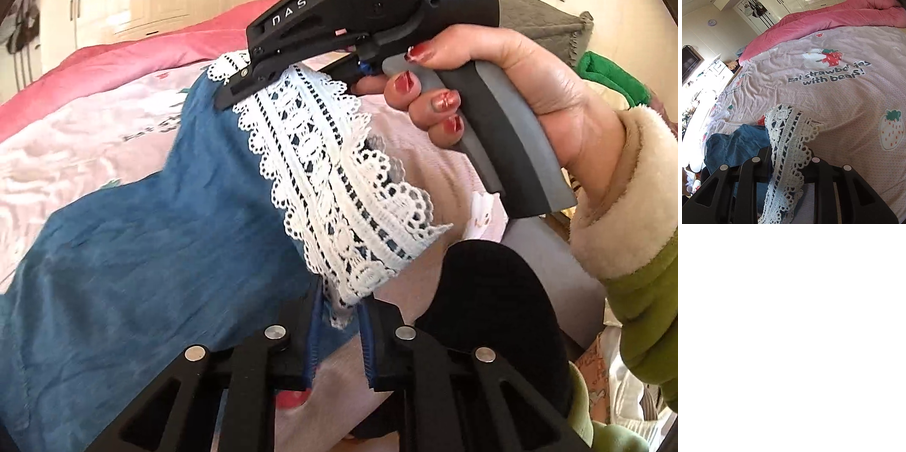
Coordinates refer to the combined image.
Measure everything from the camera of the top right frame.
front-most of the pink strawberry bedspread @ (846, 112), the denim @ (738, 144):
the pink strawberry bedspread
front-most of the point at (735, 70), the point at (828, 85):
the point at (828, 85)
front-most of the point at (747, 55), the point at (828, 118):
the point at (828, 118)
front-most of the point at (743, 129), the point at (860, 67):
the point at (860, 67)
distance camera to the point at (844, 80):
22.3cm
